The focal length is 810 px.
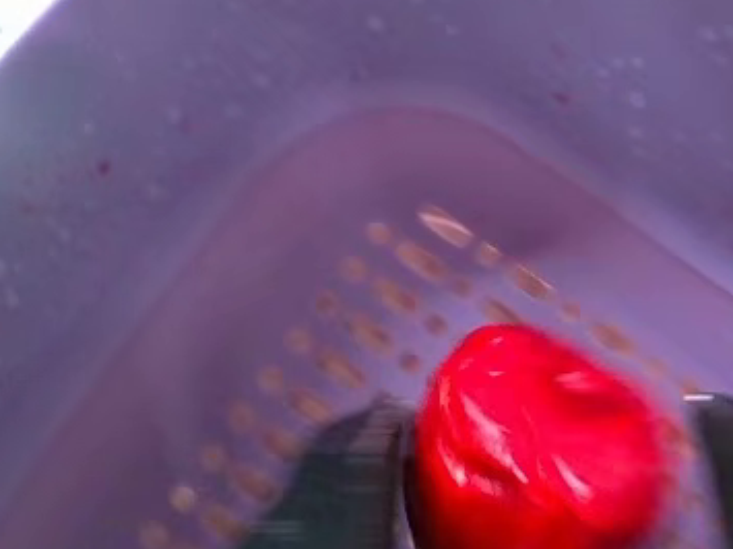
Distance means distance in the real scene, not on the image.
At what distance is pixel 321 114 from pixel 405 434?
0.212 feet

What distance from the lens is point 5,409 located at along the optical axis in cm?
12.1

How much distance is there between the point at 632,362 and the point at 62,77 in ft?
0.296

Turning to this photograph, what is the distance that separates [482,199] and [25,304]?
0.226 ft

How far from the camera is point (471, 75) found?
0.408 ft

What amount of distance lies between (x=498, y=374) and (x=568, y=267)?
0.058m

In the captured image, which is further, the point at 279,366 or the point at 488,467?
the point at 279,366

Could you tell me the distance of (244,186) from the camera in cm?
13.5

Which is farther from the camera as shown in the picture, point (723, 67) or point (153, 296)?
point (153, 296)

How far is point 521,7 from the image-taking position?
10.5 centimetres

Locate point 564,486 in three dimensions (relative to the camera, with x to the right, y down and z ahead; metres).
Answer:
(0.019, 0.020, 0.075)

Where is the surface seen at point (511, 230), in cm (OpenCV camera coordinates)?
(2.4, -0.7, 13.6)

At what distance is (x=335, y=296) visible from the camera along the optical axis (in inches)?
5.34

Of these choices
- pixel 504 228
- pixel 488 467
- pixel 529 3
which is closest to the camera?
pixel 488 467

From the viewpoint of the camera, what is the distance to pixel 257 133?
13.2 centimetres

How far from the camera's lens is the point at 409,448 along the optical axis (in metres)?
0.086

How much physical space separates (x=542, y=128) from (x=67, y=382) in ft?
0.268

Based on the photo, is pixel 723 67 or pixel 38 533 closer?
pixel 723 67

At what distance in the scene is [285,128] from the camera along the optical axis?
134 mm

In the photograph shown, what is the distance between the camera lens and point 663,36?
3.73 inches

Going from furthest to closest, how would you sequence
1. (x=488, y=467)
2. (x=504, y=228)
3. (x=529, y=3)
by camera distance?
1. (x=504, y=228)
2. (x=529, y=3)
3. (x=488, y=467)

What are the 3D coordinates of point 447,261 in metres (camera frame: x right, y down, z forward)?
(0.014, -0.002, 0.136)

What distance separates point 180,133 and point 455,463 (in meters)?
0.065
